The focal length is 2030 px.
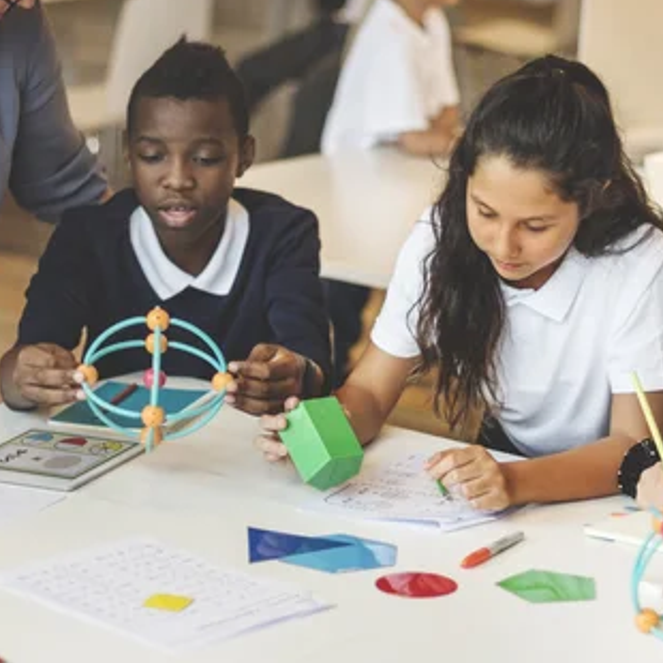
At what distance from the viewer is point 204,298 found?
2.55 m

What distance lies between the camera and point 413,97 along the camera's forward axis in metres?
3.92

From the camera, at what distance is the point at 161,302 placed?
2547mm

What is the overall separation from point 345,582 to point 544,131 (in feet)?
2.01

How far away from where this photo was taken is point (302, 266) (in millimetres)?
2566

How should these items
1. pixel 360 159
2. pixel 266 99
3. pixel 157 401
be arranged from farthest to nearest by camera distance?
1. pixel 266 99
2. pixel 360 159
3. pixel 157 401

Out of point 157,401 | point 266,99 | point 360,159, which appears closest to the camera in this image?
point 157,401

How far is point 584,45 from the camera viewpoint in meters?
3.44

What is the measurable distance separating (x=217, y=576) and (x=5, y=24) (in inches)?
34.7

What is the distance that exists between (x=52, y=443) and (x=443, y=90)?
205 centimetres

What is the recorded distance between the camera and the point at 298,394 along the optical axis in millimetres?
2368

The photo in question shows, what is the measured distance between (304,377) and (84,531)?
17.6 inches

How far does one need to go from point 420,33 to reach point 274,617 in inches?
98.7

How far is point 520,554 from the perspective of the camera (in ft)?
6.47

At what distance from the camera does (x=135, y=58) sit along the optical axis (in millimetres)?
4767

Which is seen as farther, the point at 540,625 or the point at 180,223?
the point at 180,223

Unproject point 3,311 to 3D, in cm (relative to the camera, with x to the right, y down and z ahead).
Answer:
(-79, -5, 490)

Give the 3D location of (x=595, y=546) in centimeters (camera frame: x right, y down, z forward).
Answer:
(26, 21, 200)

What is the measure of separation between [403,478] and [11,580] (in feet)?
1.63

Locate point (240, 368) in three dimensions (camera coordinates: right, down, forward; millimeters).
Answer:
(-104, 43, 2308)

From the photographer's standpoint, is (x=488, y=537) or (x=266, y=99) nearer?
(x=488, y=537)

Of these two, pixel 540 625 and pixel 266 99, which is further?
pixel 266 99

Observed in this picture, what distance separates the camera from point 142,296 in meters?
2.55
